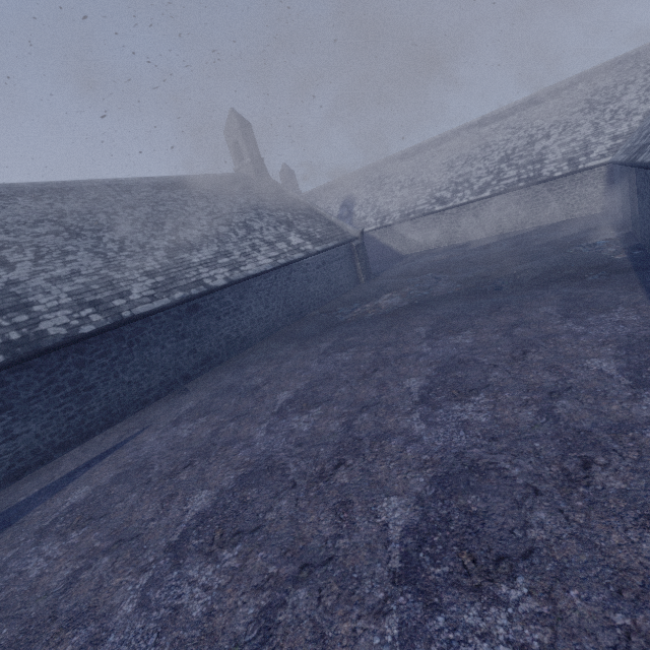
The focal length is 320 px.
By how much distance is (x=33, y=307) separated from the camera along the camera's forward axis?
9.41m

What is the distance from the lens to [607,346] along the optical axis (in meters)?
6.30

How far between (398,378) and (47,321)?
984 centimetres

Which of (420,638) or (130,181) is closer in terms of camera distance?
(420,638)

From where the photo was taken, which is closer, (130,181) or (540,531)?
(540,531)

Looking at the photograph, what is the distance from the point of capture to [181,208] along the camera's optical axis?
16.2 m

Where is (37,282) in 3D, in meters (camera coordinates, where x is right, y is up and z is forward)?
(-8.92, 1.31, 10.07)

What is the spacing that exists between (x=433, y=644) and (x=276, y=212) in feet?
64.2

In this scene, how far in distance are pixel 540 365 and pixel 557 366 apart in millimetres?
263

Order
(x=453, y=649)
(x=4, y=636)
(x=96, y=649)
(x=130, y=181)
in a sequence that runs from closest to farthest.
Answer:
(x=453, y=649) < (x=96, y=649) < (x=4, y=636) < (x=130, y=181)

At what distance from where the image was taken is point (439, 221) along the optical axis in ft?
85.8

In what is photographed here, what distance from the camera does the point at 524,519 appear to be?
361 centimetres

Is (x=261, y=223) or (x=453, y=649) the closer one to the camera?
(x=453, y=649)

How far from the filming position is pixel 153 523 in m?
5.29

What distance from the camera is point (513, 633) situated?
2.74m

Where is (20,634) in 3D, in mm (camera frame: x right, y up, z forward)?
(-3813, -3877, 4074)

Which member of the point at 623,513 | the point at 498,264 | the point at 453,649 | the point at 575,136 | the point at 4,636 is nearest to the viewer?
the point at 453,649

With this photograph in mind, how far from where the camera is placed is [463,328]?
921 cm

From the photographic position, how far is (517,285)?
1142 centimetres

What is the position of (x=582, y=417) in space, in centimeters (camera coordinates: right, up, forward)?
(378, -136, 477)

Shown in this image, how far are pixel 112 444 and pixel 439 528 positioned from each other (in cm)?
857

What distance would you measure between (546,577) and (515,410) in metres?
2.70

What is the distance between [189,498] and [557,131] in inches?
1164
